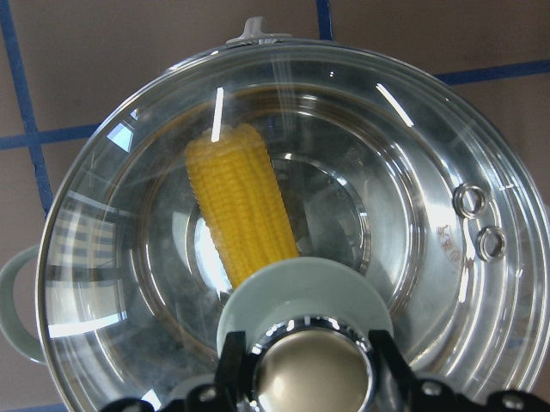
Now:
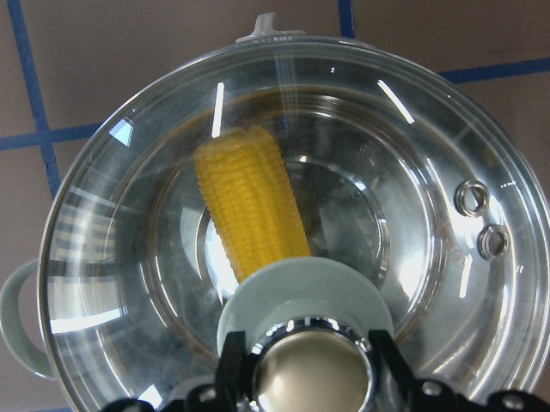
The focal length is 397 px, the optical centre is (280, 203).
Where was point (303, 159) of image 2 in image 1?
[288, 156]
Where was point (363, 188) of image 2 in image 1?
[345, 183]
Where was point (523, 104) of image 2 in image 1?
[493, 106]
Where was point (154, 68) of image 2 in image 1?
[142, 71]
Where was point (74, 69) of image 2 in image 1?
[63, 72]
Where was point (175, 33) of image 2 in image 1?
[163, 37]
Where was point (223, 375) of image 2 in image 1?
on the gripper
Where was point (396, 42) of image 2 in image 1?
[374, 48]
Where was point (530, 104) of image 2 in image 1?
[500, 106]
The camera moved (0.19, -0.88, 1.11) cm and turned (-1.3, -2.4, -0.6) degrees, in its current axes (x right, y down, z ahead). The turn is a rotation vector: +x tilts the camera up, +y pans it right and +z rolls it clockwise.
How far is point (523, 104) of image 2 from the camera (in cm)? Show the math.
In image 1: (493, 106)
Lens distortion: small
Without the rotation = (493, 106) rotated by (1.3, 2.4, 0.6) degrees = (517, 96)
Parallax in y = 96 − 104 = -8 px, too small to triangulate
Estimated depth ≈ 30.0 cm
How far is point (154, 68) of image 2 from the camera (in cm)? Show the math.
In image 1: (142, 71)
Lens distortion: small
Without the rotation = (142, 71) rotated by (1.3, 2.4, 0.6) degrees = (161, 61)
Parallax in x = 161 − 154 = 7 px, too small to triangulate
Estimated depth ≈ 29.5 cm
